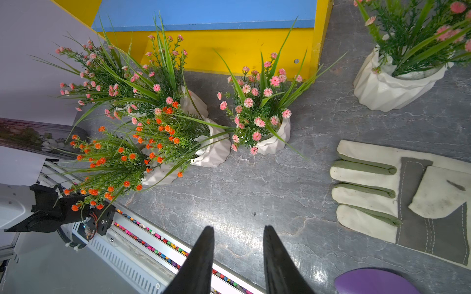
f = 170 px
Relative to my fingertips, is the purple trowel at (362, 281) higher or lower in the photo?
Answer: Lower
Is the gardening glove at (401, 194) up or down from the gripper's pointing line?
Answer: down
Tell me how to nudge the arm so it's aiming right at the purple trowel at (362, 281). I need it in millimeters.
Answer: 185 right / 194 down
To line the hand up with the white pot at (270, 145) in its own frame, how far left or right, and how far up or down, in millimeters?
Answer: 53 right / 34 down
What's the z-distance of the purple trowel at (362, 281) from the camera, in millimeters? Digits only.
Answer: 245
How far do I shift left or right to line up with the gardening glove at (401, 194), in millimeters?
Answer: 245 right
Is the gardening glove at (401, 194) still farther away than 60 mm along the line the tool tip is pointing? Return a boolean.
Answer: True
